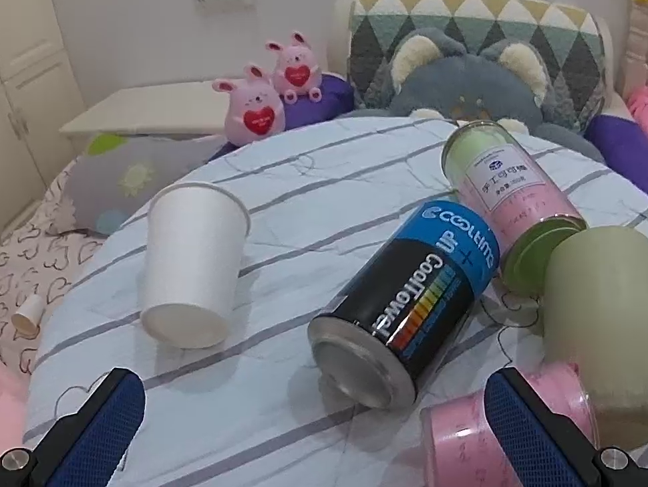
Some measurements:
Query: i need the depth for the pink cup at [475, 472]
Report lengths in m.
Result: 0.130
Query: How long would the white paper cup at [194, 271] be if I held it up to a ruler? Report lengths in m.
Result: 0.103
